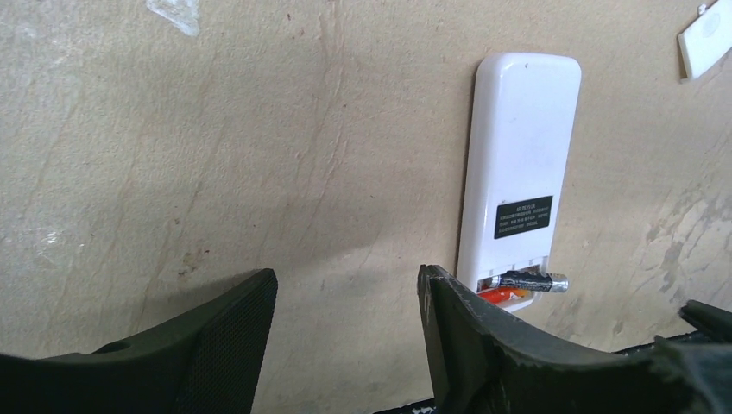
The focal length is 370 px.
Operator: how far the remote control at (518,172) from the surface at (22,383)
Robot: around 17.1 centimetres
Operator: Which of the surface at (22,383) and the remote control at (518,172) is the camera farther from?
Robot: the remote control at (518,172)
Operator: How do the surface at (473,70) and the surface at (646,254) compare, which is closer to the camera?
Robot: the surface at (473,70)
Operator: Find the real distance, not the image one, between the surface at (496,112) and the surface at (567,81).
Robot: around 4.2 centimetres
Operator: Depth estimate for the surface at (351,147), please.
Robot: around 15.0 centimetres
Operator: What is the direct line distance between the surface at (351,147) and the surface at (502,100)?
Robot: around 6.6 centimetres
